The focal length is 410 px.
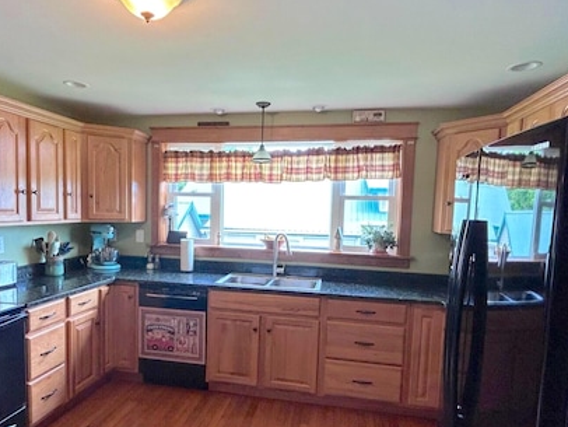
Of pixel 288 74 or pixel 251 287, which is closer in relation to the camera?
pixel 288 74

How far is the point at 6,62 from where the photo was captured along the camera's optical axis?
89.4 inches

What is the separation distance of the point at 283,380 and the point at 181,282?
106 cm

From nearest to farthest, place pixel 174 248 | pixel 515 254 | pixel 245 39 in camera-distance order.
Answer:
pixel 515 254
pixel 245 39
pixel 174 248

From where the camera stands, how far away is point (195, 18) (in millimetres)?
1761

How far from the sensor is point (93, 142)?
3.28 meters

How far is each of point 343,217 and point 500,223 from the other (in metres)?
2.32

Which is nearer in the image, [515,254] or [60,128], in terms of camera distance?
[515,254]

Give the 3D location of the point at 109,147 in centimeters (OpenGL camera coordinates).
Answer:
(-145, 54, -331)

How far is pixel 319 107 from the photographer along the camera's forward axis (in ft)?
10.7

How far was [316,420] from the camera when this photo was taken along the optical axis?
273cm

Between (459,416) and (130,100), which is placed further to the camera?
(130,100)

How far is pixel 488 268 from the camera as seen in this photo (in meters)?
1.24

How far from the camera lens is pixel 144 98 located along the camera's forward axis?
9.98 ft

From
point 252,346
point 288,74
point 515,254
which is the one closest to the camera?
point 515,254

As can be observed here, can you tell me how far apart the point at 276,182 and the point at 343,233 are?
2.36 ft

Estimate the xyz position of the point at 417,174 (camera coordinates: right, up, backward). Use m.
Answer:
(1.05, 0.30, -3.36)

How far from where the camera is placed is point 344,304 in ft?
9.45

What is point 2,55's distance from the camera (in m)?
2.16

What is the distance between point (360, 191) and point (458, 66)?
4.42 feet

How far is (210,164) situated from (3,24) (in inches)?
75.8

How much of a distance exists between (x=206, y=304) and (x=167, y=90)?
1.56 meters

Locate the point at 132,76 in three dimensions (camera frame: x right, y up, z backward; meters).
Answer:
(-0.95, 0.84, -2.51)
